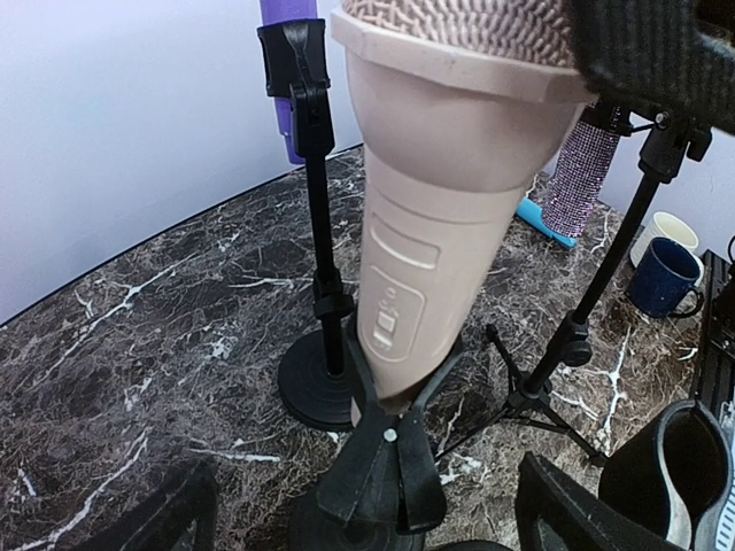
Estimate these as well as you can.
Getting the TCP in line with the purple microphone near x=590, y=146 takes 6.0 in to the right and 3.0 in up.
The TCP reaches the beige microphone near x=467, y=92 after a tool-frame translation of 0.5 in to the right, 3.5 in up and 0.4 in back.
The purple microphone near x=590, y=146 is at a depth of 8.7 in.
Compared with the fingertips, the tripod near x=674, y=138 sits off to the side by 6.0 in to the right.
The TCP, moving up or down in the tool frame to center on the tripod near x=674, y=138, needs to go 3.6 in up.
